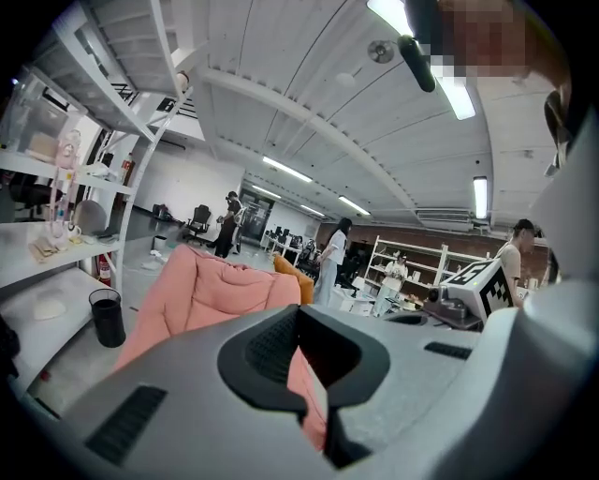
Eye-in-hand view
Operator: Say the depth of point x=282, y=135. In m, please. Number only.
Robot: 2.43
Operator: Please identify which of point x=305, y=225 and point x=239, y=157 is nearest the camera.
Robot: point x=239, y=157
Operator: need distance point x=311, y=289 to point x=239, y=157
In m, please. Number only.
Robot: 4.45
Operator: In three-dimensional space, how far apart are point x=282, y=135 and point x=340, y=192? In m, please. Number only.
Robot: 2.51
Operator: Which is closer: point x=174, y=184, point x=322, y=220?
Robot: point x=174, y=184
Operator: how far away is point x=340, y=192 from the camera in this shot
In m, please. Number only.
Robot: 4.25
